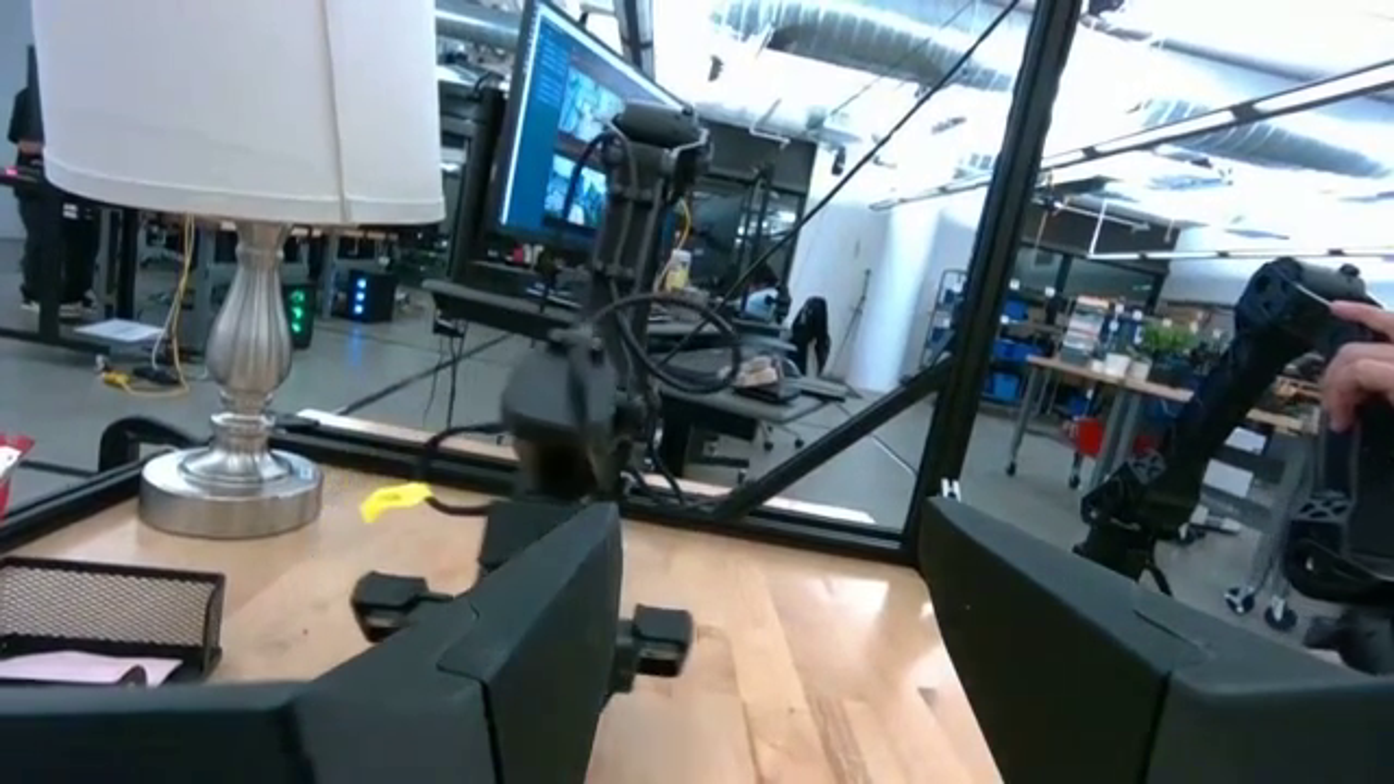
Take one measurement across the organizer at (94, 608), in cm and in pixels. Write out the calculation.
Real span: about 4.8 cm
Edge pixels: (106, 655), (114, 566)
Span in the image = sqrt((114 - 106)^2 + (655 - 566)^2) = 89 px
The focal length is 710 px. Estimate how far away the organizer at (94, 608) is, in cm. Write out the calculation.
Depth = focal length * real span / span in the image = 710 * 4.8 / 89 = 38.3 cm
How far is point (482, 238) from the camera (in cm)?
139.2
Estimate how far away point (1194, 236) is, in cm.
475.3
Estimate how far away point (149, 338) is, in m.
3.52
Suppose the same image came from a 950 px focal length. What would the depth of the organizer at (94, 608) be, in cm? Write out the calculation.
Depth = focal length * real span / span in the image = 950 * 4.8 / 89 = 51.2 cm
